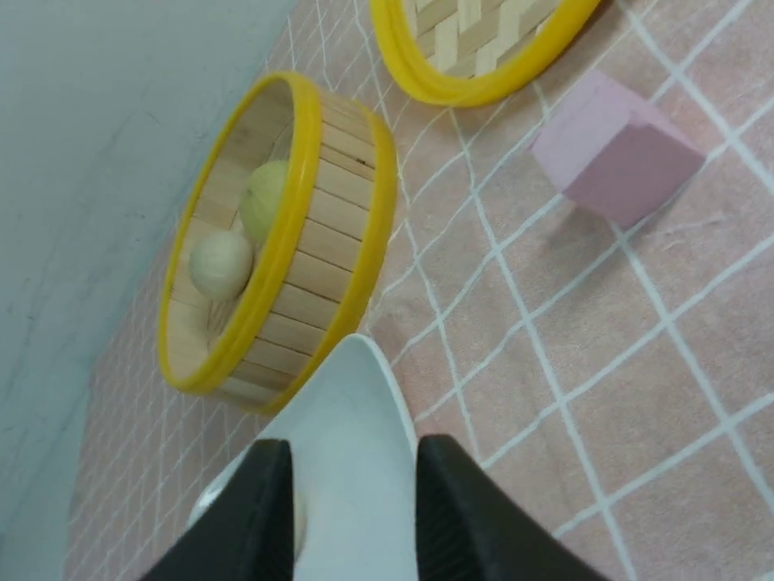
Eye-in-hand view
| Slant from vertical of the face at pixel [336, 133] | 3 degrees |
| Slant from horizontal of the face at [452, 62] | 5 degrees |
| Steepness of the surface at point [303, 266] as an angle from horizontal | 90 degrees |
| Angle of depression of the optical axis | 29 degrees |
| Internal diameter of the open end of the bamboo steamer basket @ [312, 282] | 0.213 m |
